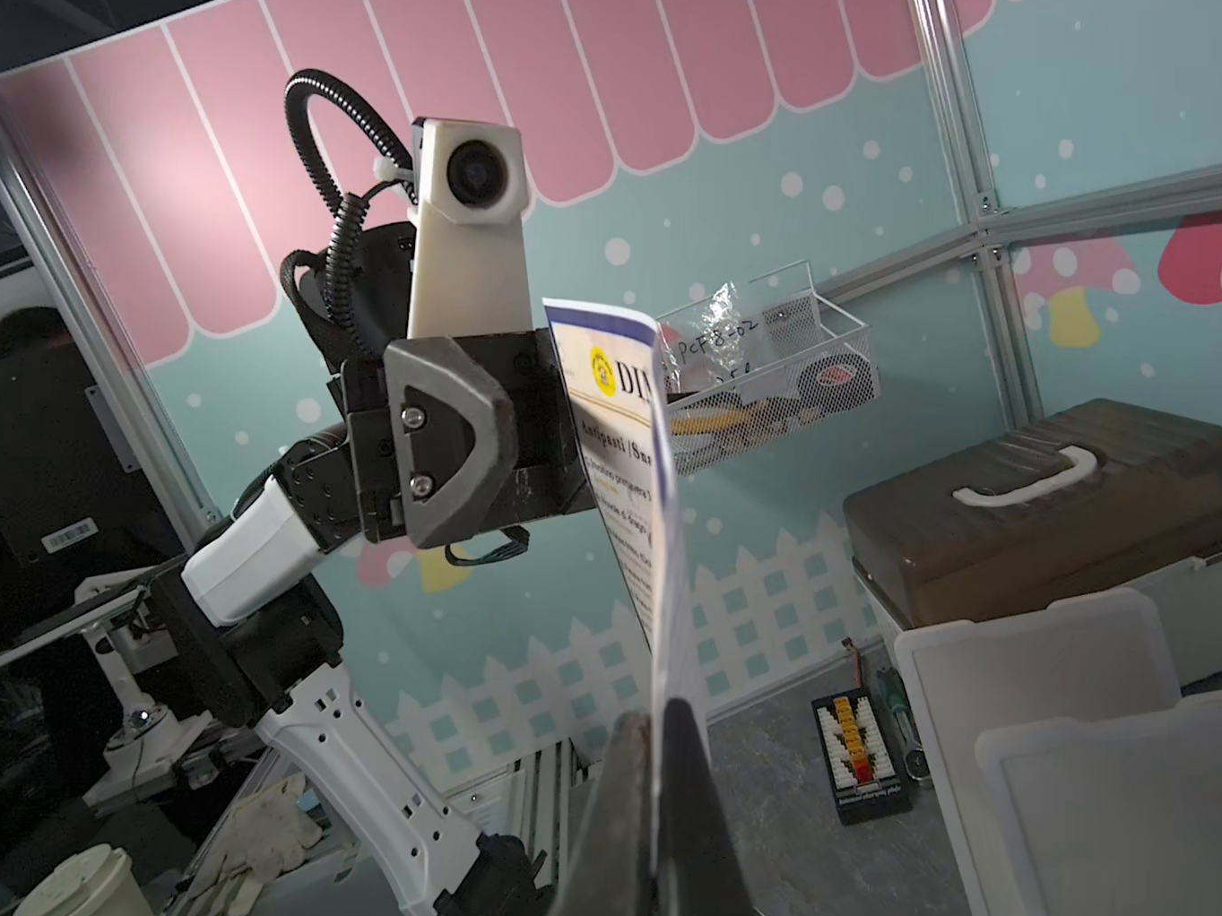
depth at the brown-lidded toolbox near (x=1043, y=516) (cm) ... 53.5
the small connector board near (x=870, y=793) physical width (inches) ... 2.6
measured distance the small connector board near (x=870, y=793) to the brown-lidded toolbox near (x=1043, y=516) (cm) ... 29.0
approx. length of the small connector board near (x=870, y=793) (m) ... 0.130
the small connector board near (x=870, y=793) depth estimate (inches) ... 22.5
